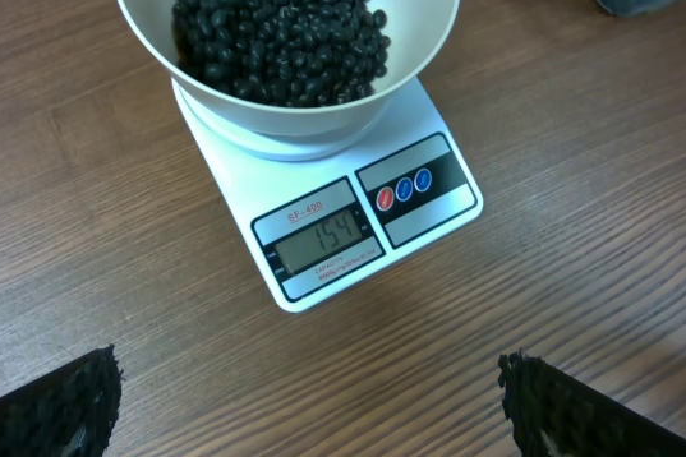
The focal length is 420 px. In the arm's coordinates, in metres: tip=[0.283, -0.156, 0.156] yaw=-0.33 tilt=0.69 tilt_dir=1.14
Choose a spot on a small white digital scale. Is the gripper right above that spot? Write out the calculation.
Small white digital scale: pixel (336, 213)
Going straight down, the gripper lands at: (297, 344)
Error right in the picture ≈ 0.021 m
Error up in the picture ≈ 0.079 m
Picture right, in the arm's axes = (cos(yaw), sin(yaw)) = (cos(-0.33), sin(-0.33)) = (0.946, -0.324)
Picture up, in the arm's axes = (-sin(yaw), cos(yaw)) = (0.324, 0.946)
Move = error right × picture right + error up × picture up = 0.021 × (0.946, -0.324) + 0.079 × (0.324, 0.946) = (0.045, 0.068) m
Target = tip + move = (0.283, -0.156) + (0.045, 0.068) = (0.328, -0.088) m
Length of the move = √(0.045² + 0.068²) = 0.082 m
Lined up (within 0.02 m)? 0.082 ≥ 0.02, so no
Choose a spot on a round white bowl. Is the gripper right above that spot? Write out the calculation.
Round white bowl: pixel (420, 15)
Going straight down, the gripper lands at: (297, 344)
Error right in the picture ≈ 0.063 m
Error up in the picture ≈ 0.182 m
Picture right, in the arm's axes = (cos(yaw), sin(yaw)) = (cos(-0.33), sin(-0.33)) = (0.946, -0.324)
Picture up, in the arm's axes = (-sin(yaw), cos(yaw)) = (0.324, 0.946)
Move = error right × picture right + error up × picture up = 0.063 × (0.946, -0.324) + 0.182 × (0.324, 0.946) = (0.119, 0.152) m
Target = tip + move = (0.283, -0.156) + (0.119, 0.152) = (0.402, -0.004) m
Length of the move = √(0.119² + 0.152²) = 0.193 m
Lined up (within 0.02 m)? 0.193 ≥ 0.02, so no
